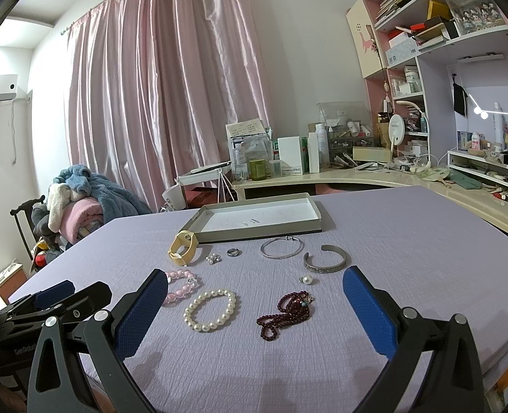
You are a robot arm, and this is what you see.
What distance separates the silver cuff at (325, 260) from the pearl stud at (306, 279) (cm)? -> 6.1 cm.
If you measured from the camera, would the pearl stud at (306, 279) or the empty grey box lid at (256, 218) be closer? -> The pearl stud.
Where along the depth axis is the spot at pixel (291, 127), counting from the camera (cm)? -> 125.7 cm.
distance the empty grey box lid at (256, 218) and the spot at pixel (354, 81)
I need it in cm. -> 124.7 cm.
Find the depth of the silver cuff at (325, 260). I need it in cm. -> 30.6 cm.
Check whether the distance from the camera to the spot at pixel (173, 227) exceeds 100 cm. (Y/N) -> N.
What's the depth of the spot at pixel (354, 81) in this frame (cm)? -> 111.5 cm.
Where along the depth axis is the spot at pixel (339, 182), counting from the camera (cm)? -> 89.8 cm.
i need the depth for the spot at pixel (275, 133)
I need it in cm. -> 125.6 cm.
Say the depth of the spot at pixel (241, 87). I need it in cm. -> 117.9 cm.
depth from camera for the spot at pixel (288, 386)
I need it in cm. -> 13.1 cm.
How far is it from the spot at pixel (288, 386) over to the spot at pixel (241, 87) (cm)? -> 138.9 cm.
